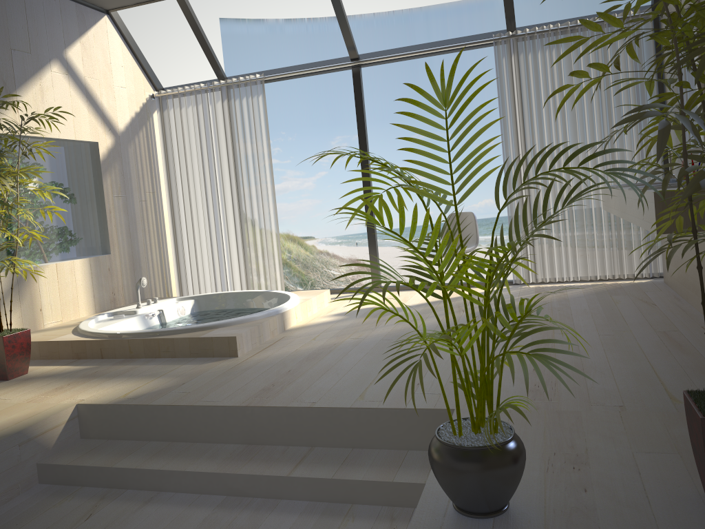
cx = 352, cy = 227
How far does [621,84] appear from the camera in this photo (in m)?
4.75

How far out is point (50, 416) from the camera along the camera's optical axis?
2800mm

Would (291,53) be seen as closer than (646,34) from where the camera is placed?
No

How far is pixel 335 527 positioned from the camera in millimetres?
2108

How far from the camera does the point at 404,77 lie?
1551 centimetres

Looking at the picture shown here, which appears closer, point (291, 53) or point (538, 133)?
point (538, 133)

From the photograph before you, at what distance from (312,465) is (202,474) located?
0.45 meters

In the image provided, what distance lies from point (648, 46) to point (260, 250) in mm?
3716

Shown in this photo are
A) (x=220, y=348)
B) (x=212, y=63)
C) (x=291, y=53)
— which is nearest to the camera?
(x=220, y=348)

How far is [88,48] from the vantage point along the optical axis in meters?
5.20

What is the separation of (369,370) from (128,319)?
233 cm

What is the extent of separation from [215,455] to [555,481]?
1.46 metres

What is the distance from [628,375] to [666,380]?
15cm

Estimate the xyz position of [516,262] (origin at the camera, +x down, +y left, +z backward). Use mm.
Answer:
(106, -495, -1846)

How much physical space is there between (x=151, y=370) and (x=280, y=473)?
1.42 m

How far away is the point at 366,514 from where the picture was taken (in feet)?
7.15

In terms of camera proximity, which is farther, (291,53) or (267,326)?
(291,53)

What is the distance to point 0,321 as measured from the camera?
3597 millimetres

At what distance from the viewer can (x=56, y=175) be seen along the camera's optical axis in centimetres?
482

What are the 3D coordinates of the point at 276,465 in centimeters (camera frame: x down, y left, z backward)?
(95, 30, -244)

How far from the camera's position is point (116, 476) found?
258cm

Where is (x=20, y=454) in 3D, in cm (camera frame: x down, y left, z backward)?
(98, 143, -263)

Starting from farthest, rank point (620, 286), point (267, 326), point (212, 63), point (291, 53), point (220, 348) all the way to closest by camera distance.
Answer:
point (291, 53) → point (212, 63) → point (620, 286) → point (267, 326) → point (220, 348)
